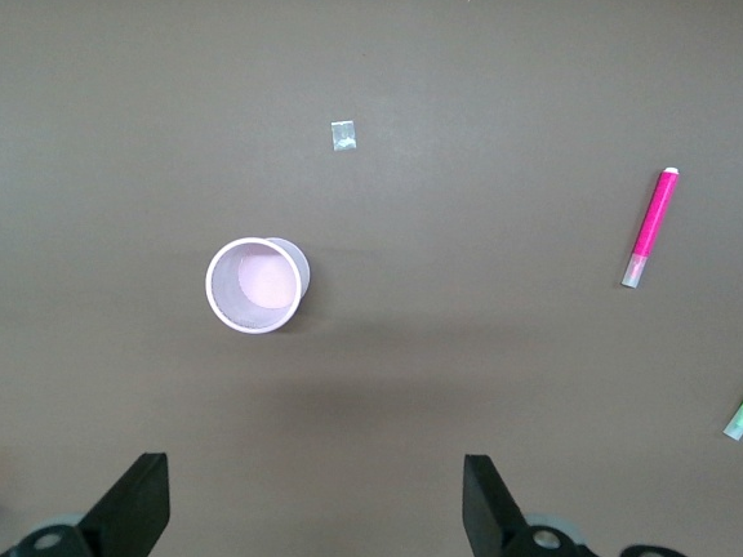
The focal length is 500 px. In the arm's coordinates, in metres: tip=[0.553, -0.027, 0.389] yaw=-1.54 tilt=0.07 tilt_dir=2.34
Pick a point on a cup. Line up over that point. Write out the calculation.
Cup: at (258, 277)
Where the gripper would land: (359, 284)
Gap right in the picture ≈ -0.110 m
Gap up in the picture ≈ 0.009 m
Picture right, in the arm's axes = (cos(yaw), sin(yaw)) = (cos(-1.54), sin(-1.54)) = (0.031, -1.000)
Picture up, in the arm's axes = (-sin(yaw), cos(yaw)) = (1.000, 0.031)
Move = gap right · picture right + gap up · picture up = -0.110 · (0.031, -1.000) + 0.009 · (1.000, 0.031) = (0.006, 0.110) m
Target = tip + move = (0.553, -0.027) + (0.006, 0.110) = (0.559, 0.083) m
Length of the move = √(0.006² + 0.110²) = 0.110 m
Lined up before moving (within 0.02 m)? 0.110 ≥ 0.02, so no
